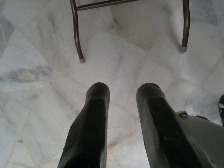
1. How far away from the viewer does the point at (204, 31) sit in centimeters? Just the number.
61.3
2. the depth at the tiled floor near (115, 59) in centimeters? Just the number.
67.5
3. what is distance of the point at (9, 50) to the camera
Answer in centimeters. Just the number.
79.8
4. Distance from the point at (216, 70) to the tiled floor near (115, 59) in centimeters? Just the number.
42.5
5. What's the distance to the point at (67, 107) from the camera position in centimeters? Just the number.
71.6
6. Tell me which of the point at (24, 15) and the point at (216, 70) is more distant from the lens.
point at (24, 15)
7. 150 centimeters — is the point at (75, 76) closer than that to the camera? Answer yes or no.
yes
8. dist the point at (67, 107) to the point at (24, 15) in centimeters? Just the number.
55.7
